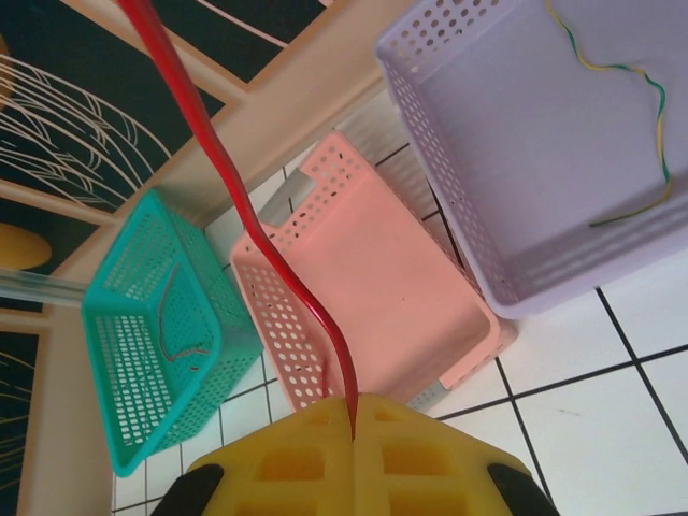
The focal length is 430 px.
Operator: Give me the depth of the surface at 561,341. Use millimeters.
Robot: The z-distance from the camera to the surface at 561,341 is 355 mm.
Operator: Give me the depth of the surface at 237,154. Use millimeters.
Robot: The z-distance from the camera to the surface at 237,154 is 650 mm.
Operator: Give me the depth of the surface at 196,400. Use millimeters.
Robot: The z-distance from the camera to the surface at 196,400 is 526 mm.
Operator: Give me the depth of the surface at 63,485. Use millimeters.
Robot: The z-distance from the camera to the surface at 63,485 is 736 mm.
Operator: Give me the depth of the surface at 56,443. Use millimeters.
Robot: The z-distance from the camera to the surface at 56,443 is 756 mm.
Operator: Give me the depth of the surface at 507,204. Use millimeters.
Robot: The z-distance from the camera to the surface at 507,204 is 407 mm.
